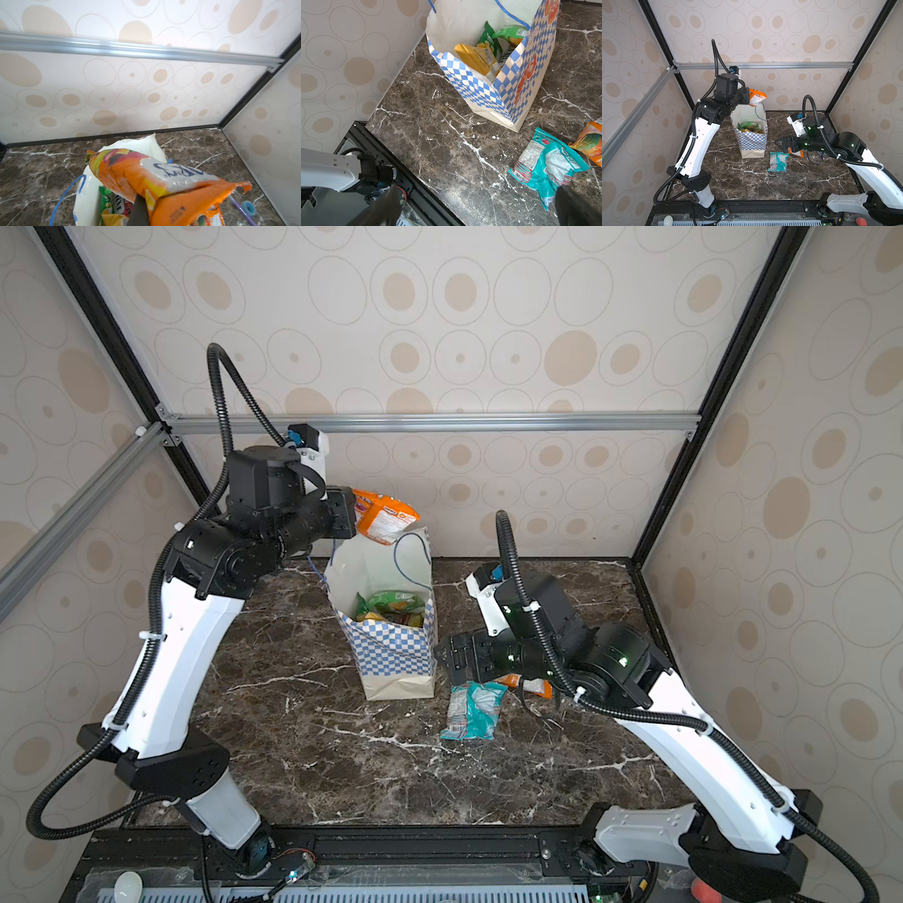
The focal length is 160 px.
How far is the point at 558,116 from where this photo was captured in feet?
1.27

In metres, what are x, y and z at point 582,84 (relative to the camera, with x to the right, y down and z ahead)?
(0.352, -0.071, 0.380)

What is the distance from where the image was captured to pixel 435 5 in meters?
0.30

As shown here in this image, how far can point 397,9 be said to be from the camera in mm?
690

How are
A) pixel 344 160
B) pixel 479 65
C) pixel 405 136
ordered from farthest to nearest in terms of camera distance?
pixel 405 136, pixel 344 160, pixel 479 65

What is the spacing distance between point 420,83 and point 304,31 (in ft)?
1.15

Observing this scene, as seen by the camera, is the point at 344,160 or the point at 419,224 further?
the point at 419,224

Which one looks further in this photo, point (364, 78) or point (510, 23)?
point (364, 78)

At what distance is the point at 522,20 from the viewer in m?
0.43

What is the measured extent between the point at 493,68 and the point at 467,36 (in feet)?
0.33

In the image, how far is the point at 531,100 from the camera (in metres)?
0.38

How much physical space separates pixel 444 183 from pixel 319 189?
1.757 feet

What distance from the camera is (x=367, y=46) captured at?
26.50 inches

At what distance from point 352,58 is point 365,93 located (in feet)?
0.47

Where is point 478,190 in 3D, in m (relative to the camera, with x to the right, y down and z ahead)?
(0.076, 0.191, 0.437)

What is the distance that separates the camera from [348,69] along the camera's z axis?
0.66m

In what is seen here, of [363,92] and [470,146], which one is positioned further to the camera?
[363,92]

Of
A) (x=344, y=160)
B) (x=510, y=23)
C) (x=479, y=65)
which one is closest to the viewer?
(x=479, y=65)

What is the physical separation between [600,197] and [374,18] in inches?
33.68

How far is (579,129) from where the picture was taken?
14.09 inches

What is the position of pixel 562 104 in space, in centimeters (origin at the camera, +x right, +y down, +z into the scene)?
(29.8, -2.0, 39.1)

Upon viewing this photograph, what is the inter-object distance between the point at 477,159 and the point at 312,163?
0.36 m

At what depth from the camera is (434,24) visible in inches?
11.89
